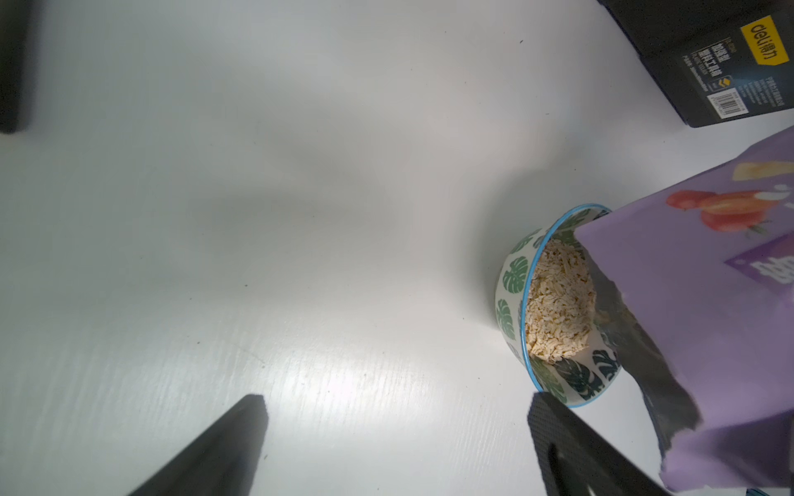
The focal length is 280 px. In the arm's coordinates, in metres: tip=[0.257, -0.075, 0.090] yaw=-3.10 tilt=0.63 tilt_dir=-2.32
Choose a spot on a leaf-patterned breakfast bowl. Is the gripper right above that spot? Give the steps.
Leaf-patterned breakfast bowl: at (577, 377)
Spot straight below the gripper: (336, 332)
Error right in the image: about 0.158 m
Error up in the image: about -0.041 m
Image right, in the arm's axes = (cos(yaw), sin(yaw)) = (cos(-3.10), sin(-3.10)) = (-0.999, -0.042)
Image up, in the arm's axes = (-sin(yaw), cos(yaw)) = (0.042, -0.999)
Move = error right * image right + error up * image up = 0.158 * (-0.999, -0.042) + (-0.041) * (0.042, -0.999) = (-0.160, 0.034) m
New position = tip + move = (0.257, -0.075) + (-0.160, 0.034) = (0.097, -0.041) m
Length of the move = sqrt((-0.160)^2 + 0.034^2) = 0.164 m
Lined up (within 0.02 m)? 0.164 >= 0.02, so no
